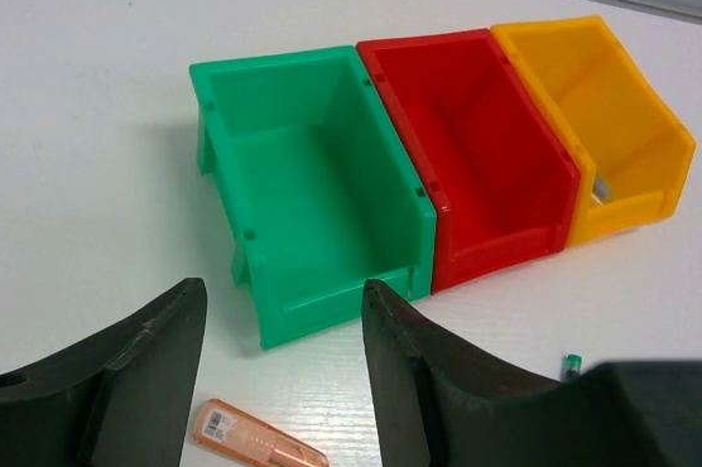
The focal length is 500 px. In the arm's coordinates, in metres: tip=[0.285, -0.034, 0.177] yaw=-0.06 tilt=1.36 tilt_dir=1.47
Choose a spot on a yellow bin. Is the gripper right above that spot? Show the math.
Yellow bin: at (630, 145)
Spot straight below the gripper: (237, 390)
Error right in the image ≈ 0.314 m
Error up in the image ≈ 0.199 m
Image right, in the arm's axes = (cos(yaw), sin(yaw)) = (cos(-0.06), sin(-0.06)) = (0.998, -0.060)
Image up, in the arm's axes = (-sin(yaw), cos(yaw)) = (0.060, 0.998)
Move = error right × image right + error up × image up = 0.314 × (0.998, -0.060) + 0.199 × (0.060, 0.998) = (0.325, 0.180) m
Goal = tip + move = (0.285, -0.034) + (0.325, 0.180) = (0.610, 0.146) m
Distance to move = √(0.325² + 0.180²) = 0.372 m
Lined up (within 0.02 m)? 0.372 ≥ 0.02, so no
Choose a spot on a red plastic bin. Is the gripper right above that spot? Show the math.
Red plastic bin: at (498, 176)
Spot straight below the gripper: (237, 390)
Error right in the image ≈ 0.197 m
Error up in the image ≈ 0.168 m
Image right, in the arm's axes = (cos(yaw), sin(yaw)) = (cos(-0.06), sin(-0.06)) = (0.998, -0.060)
Image up, in the arm's axes = (-sin(yaw), cos(yaw)) = (0.060, 0.998)
Move = error right × image right + error up × image up = 0.197 × (0.998, -0.060) + 0.168 × (0.060, 0.998) = (0.207, 0.156) m
Goal = tip + move = (0.285, -0.034) + (0.207, 0.156) = (0.492, 0.122) m
Distance to move = √(0.207² + 0.156²) = 0.259 m
Lined up (within 0.02 m)? 0.259 ≥ 0.02, so no
